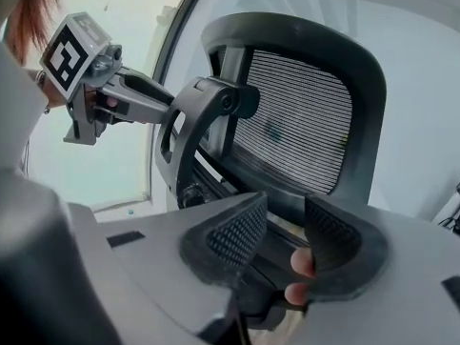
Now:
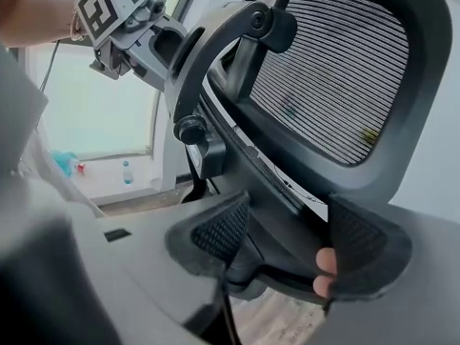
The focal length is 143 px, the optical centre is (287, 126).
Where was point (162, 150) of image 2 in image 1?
[164, 198]
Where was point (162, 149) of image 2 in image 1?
[163, 194]
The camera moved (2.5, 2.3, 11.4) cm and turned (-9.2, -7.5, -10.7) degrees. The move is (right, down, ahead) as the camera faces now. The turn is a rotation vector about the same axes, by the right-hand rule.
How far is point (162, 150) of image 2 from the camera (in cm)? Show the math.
Match in image 1: (164, 198)
Lens distortion: too large to triangulate
Estimated depth ≈ 66.2 cm
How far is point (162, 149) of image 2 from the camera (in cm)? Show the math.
Match in image 1: (163, 194)
Lens distortion: too large to triangulate
Estimated depth ≈ 66.3 cm
